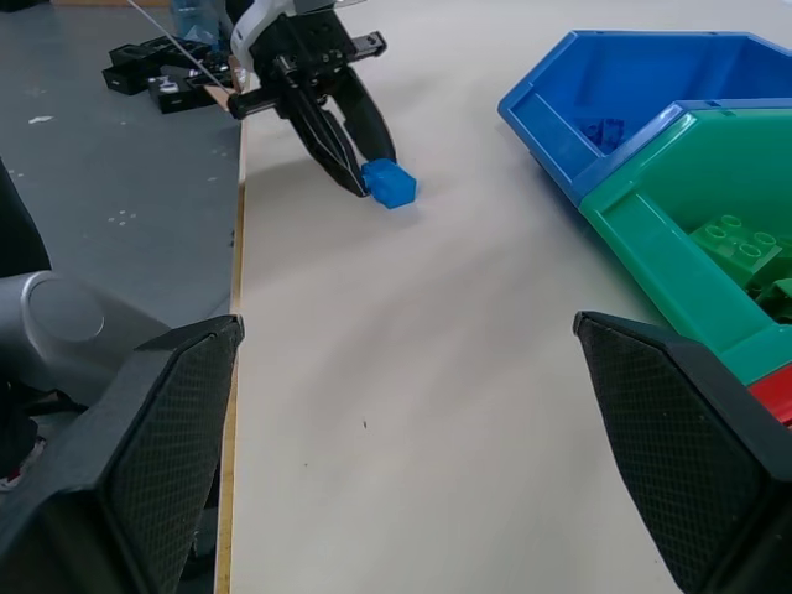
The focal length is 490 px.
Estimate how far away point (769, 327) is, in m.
0.177
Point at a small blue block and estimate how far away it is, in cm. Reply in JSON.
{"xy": [391, 186], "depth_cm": 27.6}
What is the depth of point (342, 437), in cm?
19.2
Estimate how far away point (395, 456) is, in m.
0.188
